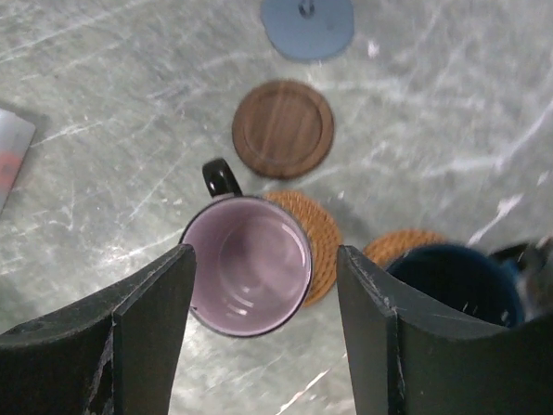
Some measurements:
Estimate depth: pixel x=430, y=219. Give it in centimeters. 34 cm
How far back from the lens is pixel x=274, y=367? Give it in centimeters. 34 cm
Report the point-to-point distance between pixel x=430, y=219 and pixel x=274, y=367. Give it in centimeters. 18 cm
